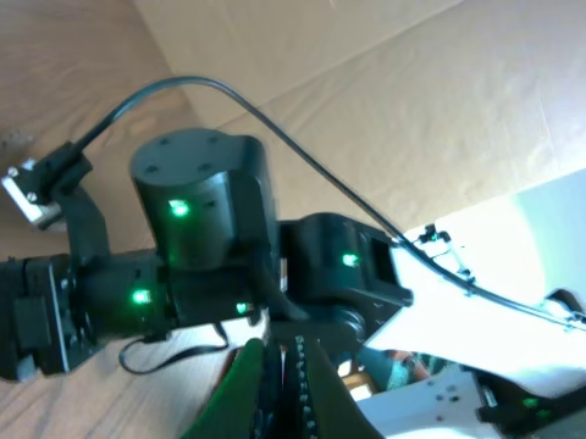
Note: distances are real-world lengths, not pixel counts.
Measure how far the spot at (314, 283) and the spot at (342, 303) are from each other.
0.8 inches.
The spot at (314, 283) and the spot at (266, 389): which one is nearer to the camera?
The spot at (266, 389).
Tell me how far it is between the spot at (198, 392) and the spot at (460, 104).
28.4 inches.
